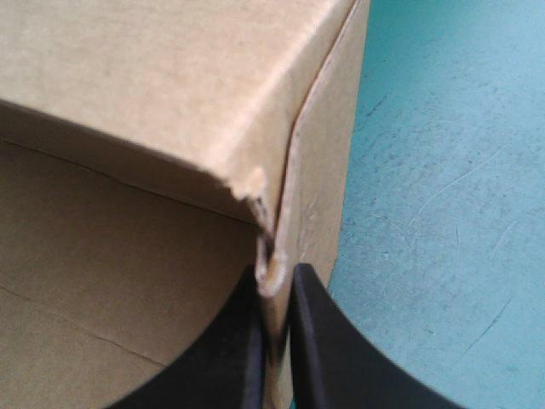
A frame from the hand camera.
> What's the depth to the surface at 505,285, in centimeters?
24.9 centimeters from the camera.
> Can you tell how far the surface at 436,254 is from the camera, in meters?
Looks like 0.263 meters.
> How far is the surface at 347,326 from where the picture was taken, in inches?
That's 3.4 inches.
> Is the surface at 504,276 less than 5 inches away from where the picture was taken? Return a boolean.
False
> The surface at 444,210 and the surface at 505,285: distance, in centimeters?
I get 5.5 centimeters.
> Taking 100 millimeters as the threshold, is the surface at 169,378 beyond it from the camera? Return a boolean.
False
